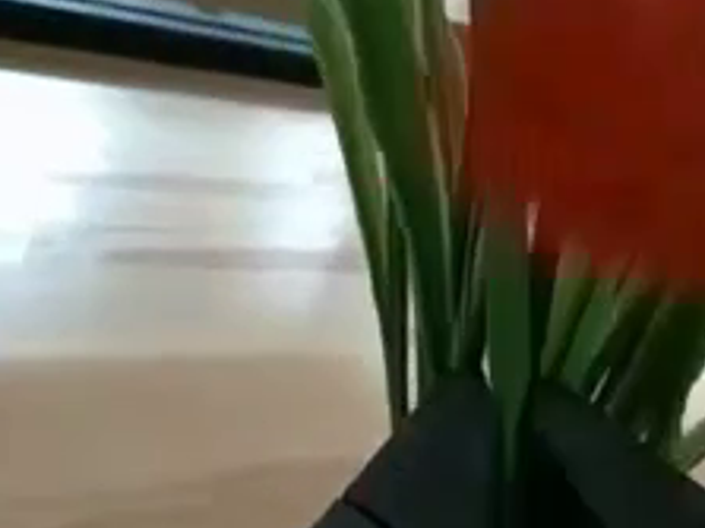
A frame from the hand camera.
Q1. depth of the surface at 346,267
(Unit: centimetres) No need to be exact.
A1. ~44 cm.

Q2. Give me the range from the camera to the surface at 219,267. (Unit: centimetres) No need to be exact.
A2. ~40 cm.

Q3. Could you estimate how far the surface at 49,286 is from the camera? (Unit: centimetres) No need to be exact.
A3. ~35 cm.

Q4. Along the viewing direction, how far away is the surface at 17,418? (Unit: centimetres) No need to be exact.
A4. ~30 cm.

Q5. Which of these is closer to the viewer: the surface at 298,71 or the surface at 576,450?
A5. The surface at 576,450.

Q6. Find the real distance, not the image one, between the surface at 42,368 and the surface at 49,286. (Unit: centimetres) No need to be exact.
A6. ~4 cm.

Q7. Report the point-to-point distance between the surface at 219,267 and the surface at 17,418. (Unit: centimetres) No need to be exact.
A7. ~12 cm.

